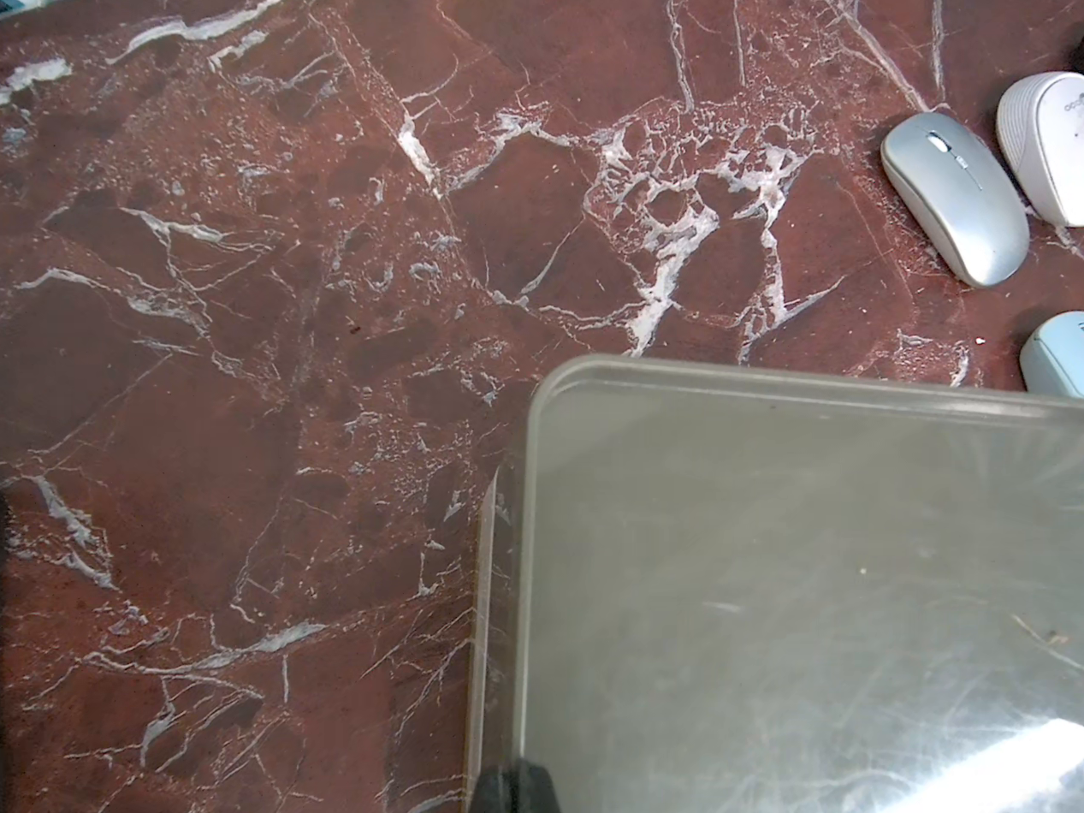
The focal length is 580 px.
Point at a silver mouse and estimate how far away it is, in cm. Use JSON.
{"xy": [943, 169], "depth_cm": 35.0}
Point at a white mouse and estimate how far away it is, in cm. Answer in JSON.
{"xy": [1057, 137], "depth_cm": 35.7}
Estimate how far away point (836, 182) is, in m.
0.368
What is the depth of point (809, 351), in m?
0.350
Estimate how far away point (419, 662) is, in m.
0.301
